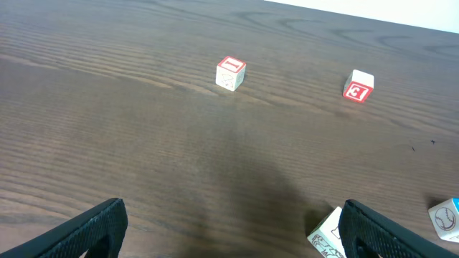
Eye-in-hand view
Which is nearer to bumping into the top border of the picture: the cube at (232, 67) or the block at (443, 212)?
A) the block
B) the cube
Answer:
B
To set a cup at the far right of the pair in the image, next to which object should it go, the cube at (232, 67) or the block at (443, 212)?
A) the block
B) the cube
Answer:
A
